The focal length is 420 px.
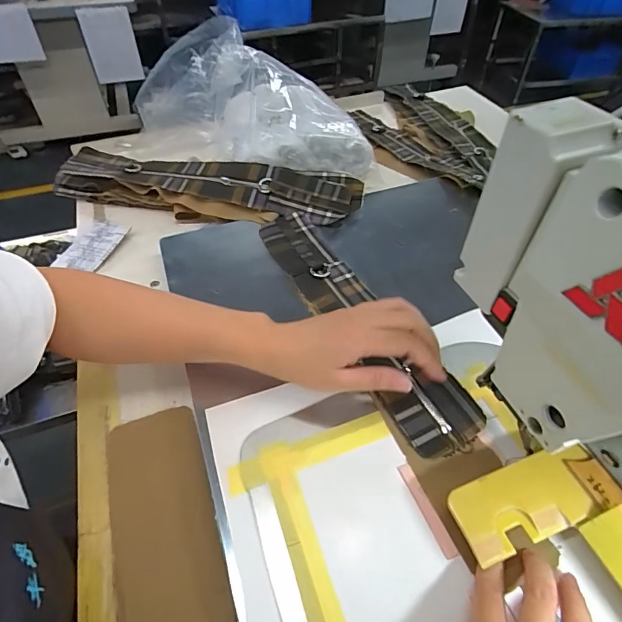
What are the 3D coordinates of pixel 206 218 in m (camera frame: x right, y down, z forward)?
(-0.149, -0.132, 0.599)

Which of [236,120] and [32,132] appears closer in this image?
[236,120]

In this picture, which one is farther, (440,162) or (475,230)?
(440,162)

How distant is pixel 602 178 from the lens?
19.0cm

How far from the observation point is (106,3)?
5.617 feet

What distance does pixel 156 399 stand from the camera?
1.379 ft

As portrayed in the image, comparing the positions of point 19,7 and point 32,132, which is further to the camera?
point 32,132

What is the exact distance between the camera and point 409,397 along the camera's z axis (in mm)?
389

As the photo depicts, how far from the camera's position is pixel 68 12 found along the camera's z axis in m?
1.70

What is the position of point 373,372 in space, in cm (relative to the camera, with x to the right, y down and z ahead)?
(5.0, 4.9, 33.5)

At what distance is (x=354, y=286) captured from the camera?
48.6cm

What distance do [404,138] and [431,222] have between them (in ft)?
0.85

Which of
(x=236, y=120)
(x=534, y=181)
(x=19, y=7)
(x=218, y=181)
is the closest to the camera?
(x=534, y=181)

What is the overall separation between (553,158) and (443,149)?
1.810ft

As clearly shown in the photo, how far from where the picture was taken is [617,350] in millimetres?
199

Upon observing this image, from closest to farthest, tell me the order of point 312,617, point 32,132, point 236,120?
point 312,617, point 236,120, point 32,132

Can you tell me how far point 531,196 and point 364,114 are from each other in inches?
25.88

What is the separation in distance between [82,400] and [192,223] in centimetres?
29.4

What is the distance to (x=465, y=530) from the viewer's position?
295 millimetres

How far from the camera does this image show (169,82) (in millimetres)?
655

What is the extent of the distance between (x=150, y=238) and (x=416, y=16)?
97.01 inches

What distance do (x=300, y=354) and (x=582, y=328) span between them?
19.7cm

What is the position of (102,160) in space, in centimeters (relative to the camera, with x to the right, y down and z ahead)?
(-33.2, -24.0, 66.7)
